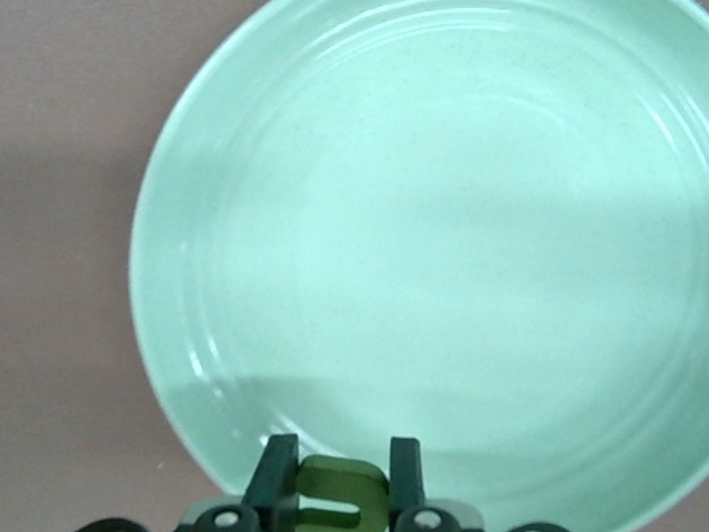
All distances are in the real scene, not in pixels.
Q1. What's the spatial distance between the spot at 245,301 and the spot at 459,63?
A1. They're about 10.0 cm apart.

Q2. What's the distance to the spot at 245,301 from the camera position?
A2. About 20.4 cm from the camera.

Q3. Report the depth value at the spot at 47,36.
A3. About 18.8 cm.

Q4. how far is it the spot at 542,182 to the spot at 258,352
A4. They're about 10.7 cm apart.

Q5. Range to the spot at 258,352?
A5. Roughly 20.8 cm from the viewpoint.

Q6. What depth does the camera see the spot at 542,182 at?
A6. About 19.4 cm from the camera.

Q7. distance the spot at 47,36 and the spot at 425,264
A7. I get 13.4 cm.

